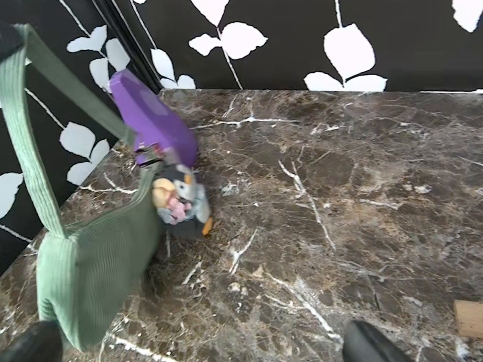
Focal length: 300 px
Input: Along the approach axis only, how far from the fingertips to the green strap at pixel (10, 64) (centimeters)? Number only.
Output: 16.1
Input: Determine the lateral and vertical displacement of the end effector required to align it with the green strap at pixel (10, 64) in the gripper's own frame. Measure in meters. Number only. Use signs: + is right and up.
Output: [-0.139, 0.050]
